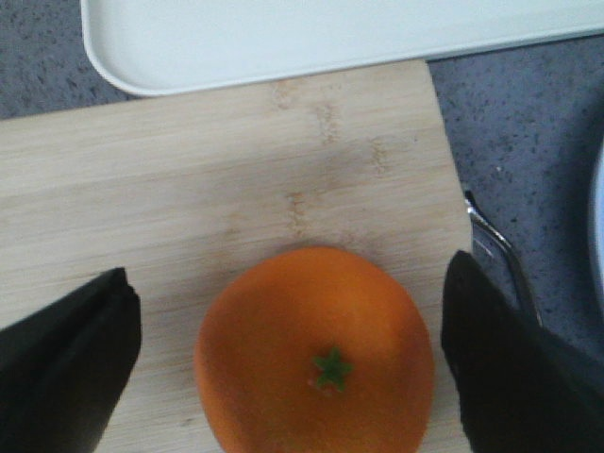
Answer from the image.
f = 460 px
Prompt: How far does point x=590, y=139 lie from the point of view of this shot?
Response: 218 mm

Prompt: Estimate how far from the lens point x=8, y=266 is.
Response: 183 mm

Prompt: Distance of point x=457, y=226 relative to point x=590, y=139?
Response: 86 mm

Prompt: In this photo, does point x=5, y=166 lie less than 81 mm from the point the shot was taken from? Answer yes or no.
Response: No

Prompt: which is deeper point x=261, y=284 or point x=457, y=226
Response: Point x=457, y=226

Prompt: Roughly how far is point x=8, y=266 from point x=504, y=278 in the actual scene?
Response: 201 mm

